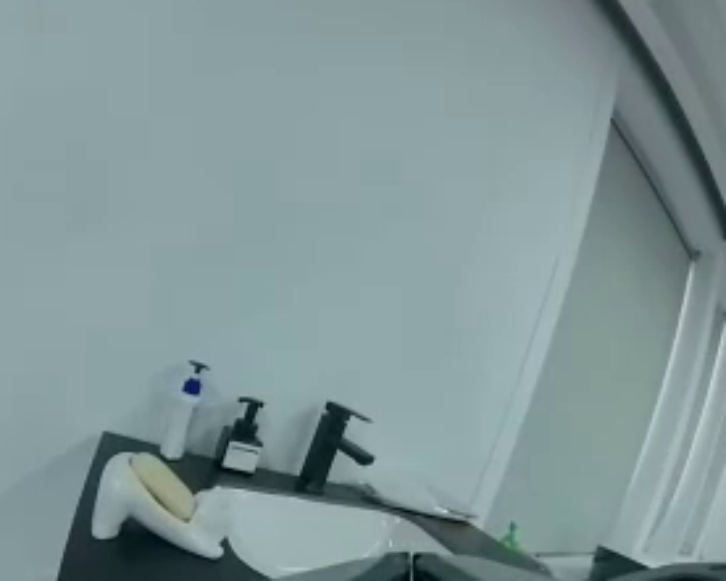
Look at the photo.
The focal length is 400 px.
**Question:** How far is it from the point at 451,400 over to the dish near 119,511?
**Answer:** Approximately 810 millimeters.

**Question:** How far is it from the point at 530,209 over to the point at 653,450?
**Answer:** Approximately 1920 millimeters.

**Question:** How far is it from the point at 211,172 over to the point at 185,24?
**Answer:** Approximately 306 millimeters.

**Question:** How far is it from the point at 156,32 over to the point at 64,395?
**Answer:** Approximately 677 millimeters.

